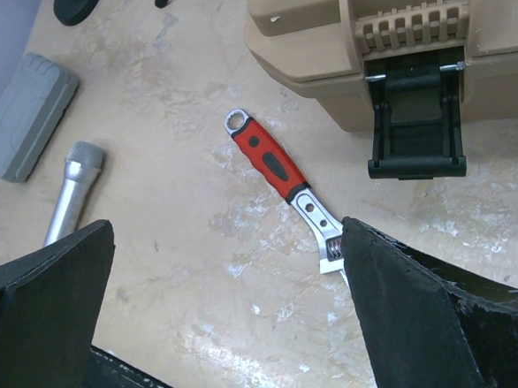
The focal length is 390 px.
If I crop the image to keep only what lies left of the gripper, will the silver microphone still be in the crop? yes
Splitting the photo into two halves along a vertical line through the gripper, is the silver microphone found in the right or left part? left
